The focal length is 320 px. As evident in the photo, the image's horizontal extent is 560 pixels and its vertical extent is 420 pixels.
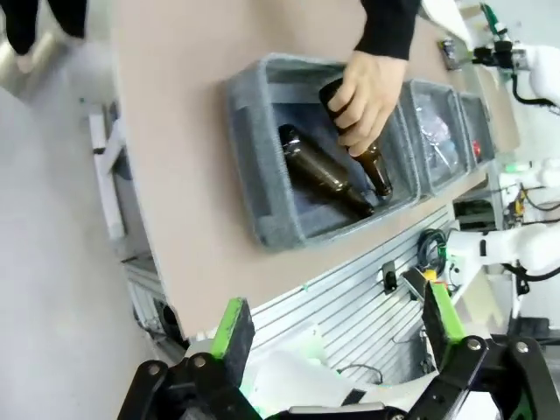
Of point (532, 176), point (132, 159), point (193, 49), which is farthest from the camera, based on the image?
point (532, 176)

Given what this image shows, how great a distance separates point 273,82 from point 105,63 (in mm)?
1045

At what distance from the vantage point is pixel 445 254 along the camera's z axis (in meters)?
0.966

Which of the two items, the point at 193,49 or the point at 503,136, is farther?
the point at 503,136

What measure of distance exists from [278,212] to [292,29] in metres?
0.334

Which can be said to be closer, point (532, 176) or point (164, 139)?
point (164, 139)

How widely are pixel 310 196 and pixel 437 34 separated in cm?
93.4

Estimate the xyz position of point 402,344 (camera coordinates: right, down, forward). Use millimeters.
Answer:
(359, 380, 832)

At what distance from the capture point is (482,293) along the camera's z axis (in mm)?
1070

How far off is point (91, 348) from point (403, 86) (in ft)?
4.142

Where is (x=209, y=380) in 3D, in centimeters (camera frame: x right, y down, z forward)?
(-2.1, 4.9, 8.4)

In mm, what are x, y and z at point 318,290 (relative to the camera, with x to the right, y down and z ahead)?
(80, 159, 647)

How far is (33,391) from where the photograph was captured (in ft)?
2.561

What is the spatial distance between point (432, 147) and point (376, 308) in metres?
0.419

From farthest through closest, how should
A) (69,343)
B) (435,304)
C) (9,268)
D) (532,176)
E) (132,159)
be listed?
(532,176) > (69,343) > (9,268) > (132,159) > (435,304)

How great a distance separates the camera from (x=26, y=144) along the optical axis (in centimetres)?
87.7

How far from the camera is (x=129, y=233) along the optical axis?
1.108 m

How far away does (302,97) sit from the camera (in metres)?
0.448

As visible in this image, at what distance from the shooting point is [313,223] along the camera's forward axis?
1.451ft

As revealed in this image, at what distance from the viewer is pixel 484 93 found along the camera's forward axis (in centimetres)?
156.0

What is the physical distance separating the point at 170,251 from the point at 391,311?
2.218 ft

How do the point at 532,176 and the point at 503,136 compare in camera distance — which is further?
the point at 503,136

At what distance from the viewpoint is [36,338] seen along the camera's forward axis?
83.3 cm
